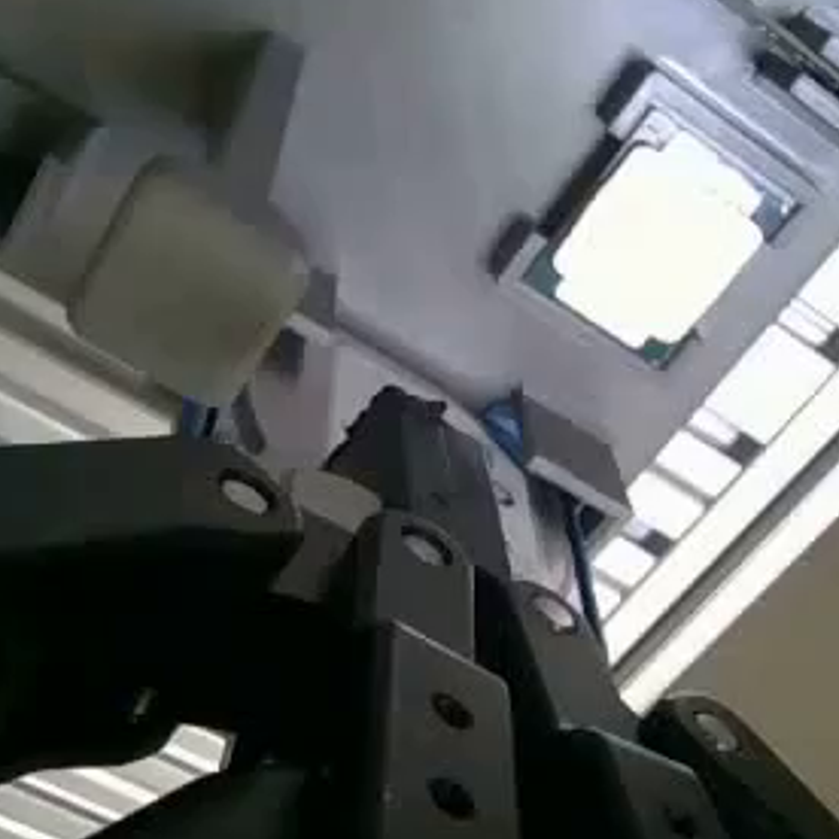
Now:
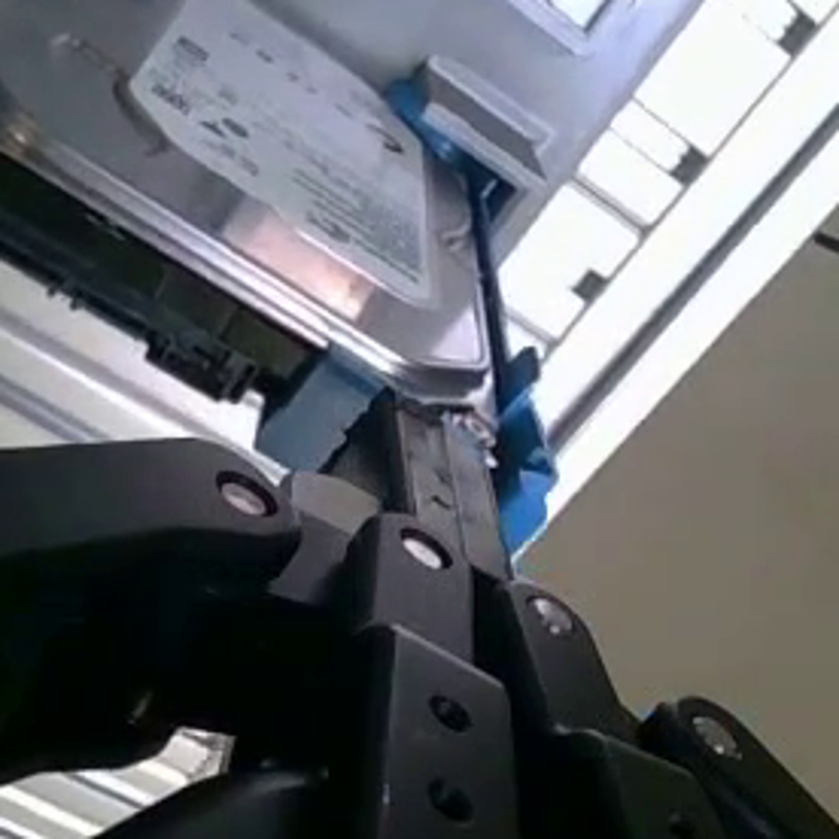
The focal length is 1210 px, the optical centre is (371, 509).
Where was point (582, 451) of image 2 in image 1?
[662, 667]
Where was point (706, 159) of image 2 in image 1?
[763, 446]
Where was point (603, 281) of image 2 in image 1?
[672, 542]
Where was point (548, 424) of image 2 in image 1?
[624, 653]
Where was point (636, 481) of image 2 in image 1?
hidden
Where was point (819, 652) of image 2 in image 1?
out of view
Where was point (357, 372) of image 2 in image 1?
hidden
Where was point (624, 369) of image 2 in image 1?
[691, 608]
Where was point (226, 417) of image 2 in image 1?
hidden
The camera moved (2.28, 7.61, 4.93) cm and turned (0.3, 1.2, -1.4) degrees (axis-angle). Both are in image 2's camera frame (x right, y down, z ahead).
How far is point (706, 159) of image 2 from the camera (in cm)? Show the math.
Match in image 1: (763, 446)
Lens distortion: small
With the camera's turn undone = (763, 446) rotated by (-0.3, -1.2, 1.4) degrees = (736, 462)
Parallax in y = 462 − 159 = 303 px
Pixels from centre = 462 − 509 = -47 px
Depth = (focal length × move down − pixels from centre × move ahead) ÷ parallax = (1210 × 7.61 − (-47) × 4.93) ÷ 303 = (9208.1 − (-231.71)) ÷ 303 = 9439.81 ÷ 303 = 31.2 cm
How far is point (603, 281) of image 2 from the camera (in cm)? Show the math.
Match in image 1: (672, 542)
Lens distortion: small
With the camera's turn undone = (672, 542) rotated by (-0.3, -1.2, 1.4) degrees = (644, 555)
Parallax in y = 555 − 281 = 274 px
Pixels from centre = 555 − 509 = 46 px
Depth = (focal length × move down − pixels from centre × move ahead) ÷ parallax = (1210 × 7.61 − 46 × 4.93) ÷ 274 = (9208.1 − 226.78) ÷ 274 = 8981.32 ÷ 274 = 32.8 cm
